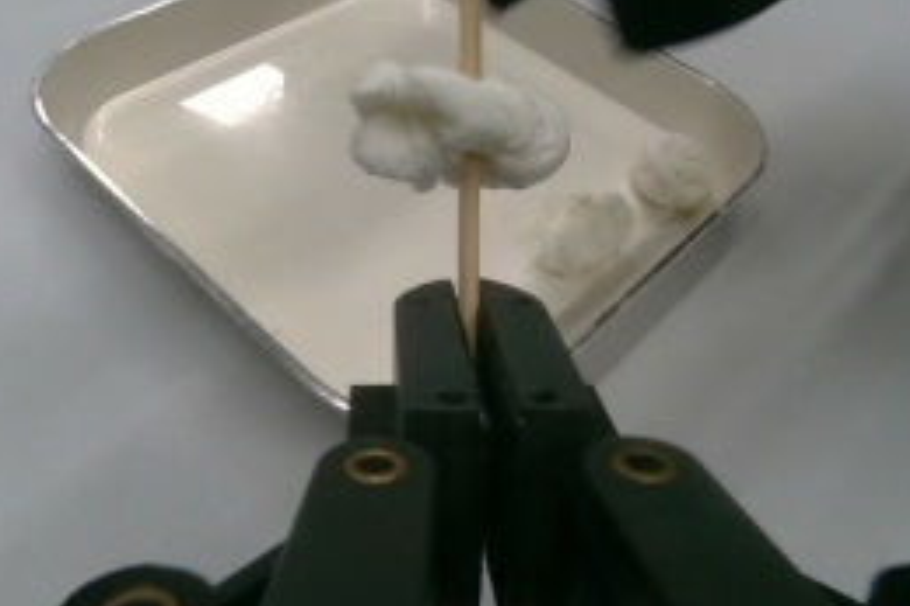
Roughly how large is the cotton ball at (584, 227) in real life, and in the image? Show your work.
Real span ~ 1.9 cm
Edge pixels: (584, 194), (584, 271)
Span in the image = 271 - 194 = 77 px
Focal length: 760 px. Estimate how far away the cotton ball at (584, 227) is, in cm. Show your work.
Depth = focal length * real span / span in the image = 760 * 1.9 / 77 = 18.8 cm
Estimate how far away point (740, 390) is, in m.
0.172
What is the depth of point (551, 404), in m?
0.074
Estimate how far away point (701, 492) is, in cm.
6.3
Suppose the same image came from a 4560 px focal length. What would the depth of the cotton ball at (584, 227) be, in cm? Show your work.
Depth = focal length * real span / span in the image = 4560 * 1.9 / 77 = 112.5 cm
